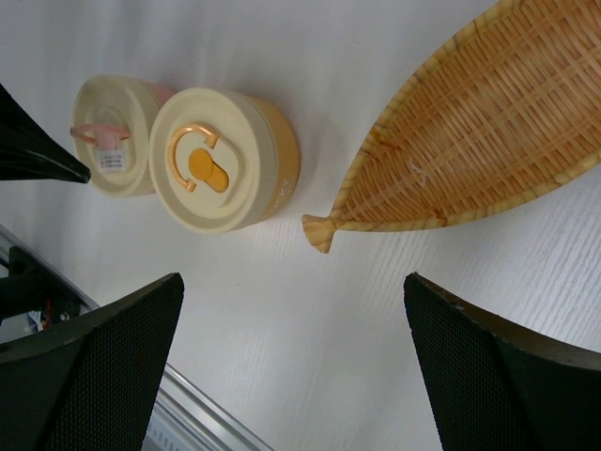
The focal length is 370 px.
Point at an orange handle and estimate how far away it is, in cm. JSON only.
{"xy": [213, 135], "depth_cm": 28.1}
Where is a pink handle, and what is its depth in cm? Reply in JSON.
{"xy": [111, 136], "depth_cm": 34.7}
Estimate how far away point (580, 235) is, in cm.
22.7
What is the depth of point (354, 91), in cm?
28.7
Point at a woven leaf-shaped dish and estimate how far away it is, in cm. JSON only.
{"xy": [488, 132], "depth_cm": 23.9}
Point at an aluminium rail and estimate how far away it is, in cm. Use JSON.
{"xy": [188, 413], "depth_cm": 45.6}
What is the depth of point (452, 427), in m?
0.10
